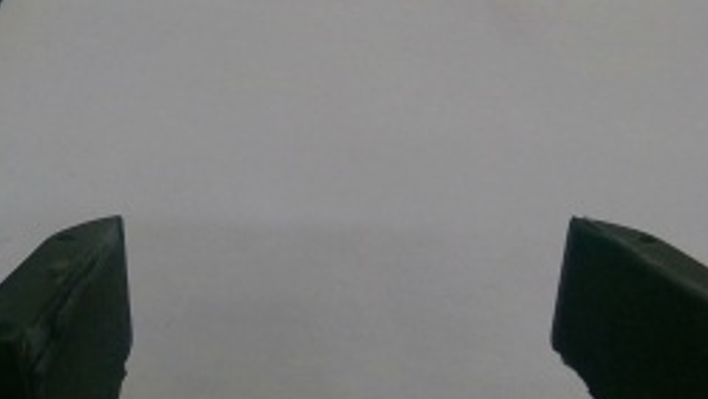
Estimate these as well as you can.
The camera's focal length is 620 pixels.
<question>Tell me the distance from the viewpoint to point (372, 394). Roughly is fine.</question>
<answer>It's about 142 millimetres away.</answer>
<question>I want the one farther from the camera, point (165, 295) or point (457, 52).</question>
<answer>I think point (457, 52).</answer>
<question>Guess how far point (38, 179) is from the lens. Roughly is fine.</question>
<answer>Looks like 169 millimetres.</answer>
